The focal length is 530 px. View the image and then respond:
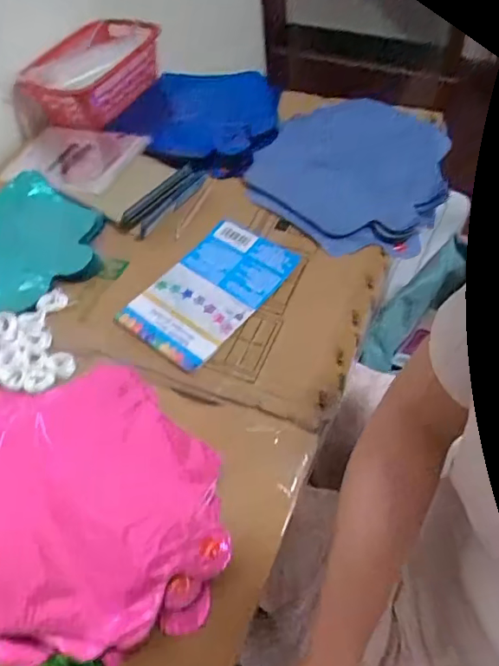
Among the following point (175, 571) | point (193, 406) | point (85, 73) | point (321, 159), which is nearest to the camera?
point (175, 571)

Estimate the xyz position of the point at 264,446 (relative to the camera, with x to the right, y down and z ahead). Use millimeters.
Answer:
(14, 103, 483)

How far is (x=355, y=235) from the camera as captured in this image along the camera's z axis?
0.63 m

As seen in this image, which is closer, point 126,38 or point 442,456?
point 442,456

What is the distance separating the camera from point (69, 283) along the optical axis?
2.003 feet

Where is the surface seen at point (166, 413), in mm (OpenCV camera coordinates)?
(-78, 75, 496)

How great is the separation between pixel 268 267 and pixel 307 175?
20.6 centimetres

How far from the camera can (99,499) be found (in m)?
0.45

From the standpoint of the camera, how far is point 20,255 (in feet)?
2.09

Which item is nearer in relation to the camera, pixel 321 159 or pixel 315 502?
pixel 315 502

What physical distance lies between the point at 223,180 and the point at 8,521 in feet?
1.59

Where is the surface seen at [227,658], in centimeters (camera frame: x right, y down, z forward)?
(-1.6, 24.2, 39.4)

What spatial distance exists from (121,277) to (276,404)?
248 mm

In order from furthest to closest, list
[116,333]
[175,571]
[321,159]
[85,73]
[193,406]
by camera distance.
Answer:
[85,73] → [321,159] → [116,333] → [193,406] → [175,571]

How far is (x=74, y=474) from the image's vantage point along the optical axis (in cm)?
46.2

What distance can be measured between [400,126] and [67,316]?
560 millimetres

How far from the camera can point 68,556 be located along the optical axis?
0.42 metres

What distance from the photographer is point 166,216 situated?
685mm

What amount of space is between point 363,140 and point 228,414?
0.48 metres

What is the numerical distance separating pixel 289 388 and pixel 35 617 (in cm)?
28.4

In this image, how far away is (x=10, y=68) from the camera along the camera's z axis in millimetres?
875

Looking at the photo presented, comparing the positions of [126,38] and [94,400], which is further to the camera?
[126,38]

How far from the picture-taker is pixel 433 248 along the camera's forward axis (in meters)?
0.98
